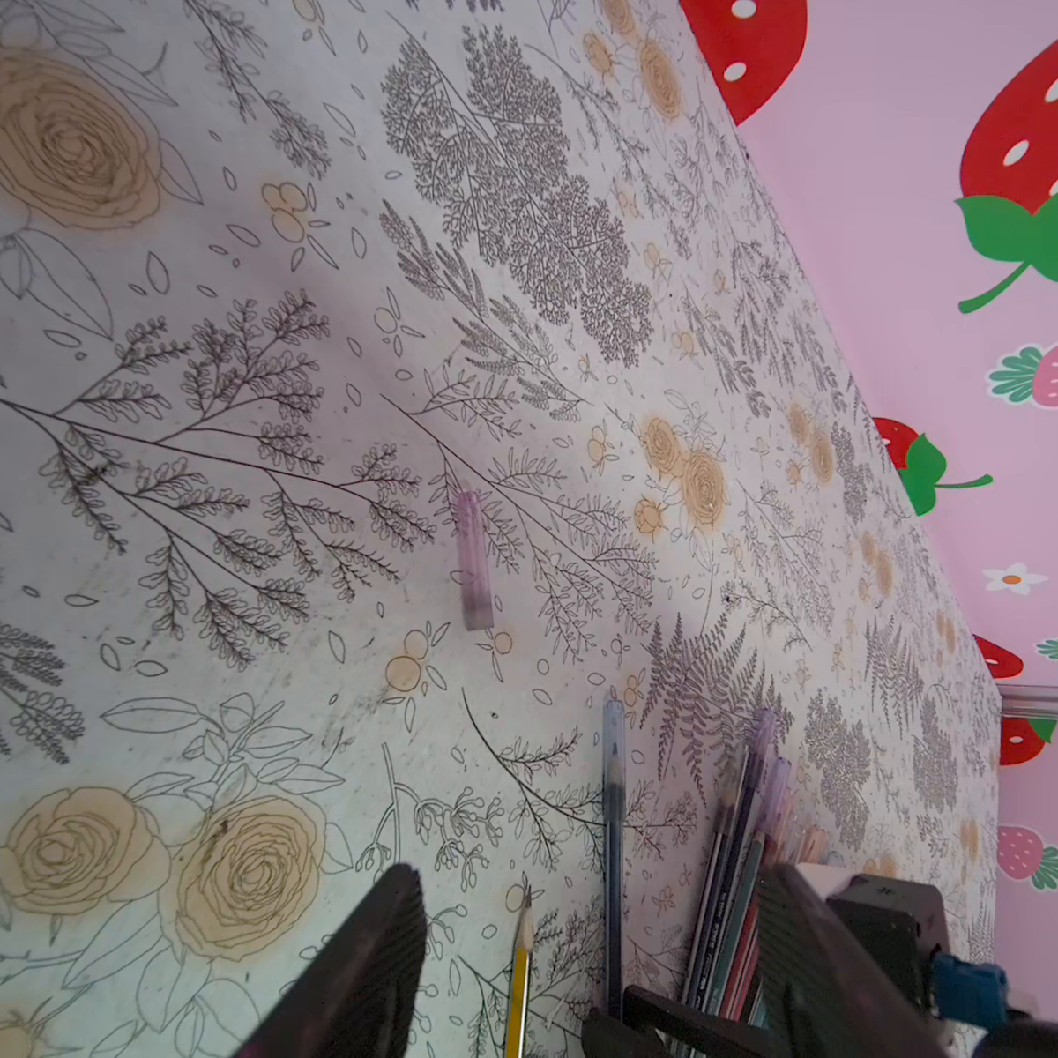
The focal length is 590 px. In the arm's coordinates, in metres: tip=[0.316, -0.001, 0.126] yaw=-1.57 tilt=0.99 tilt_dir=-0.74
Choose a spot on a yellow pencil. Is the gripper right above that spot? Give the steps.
Yellow pencil: at (527, 923)
Spot straight below the gripper: (317, 788)
Gap right in the image: about 0.080 m
Gap up in the image: about -0.054 m
Image right, in the arm's axes = (cos(yaw), sin(yaw)) = (cos(-1.57), sin(-1.57)) = (0.001, -1.000)
Image up, in the arm's axes = (-sin(yaw), cos(yaw)) = (1.000, 0.001)
Move = gap right * image right + gap up * image up = 0.080 * (0.001, -1.000) + (-0.054) * (1.000, 0.001) = (-0.054, -0.080) m
Goal = tip + move = (0.316, -0.001) + (-0.054, -0.080) = (0.262, -0.081) m
Length of the move = sqrt((-0.054)^2 + (-0.080)^2) = 0.097 m
Lined up (within 0.02 m)? 0.097 >= 0.02, so no
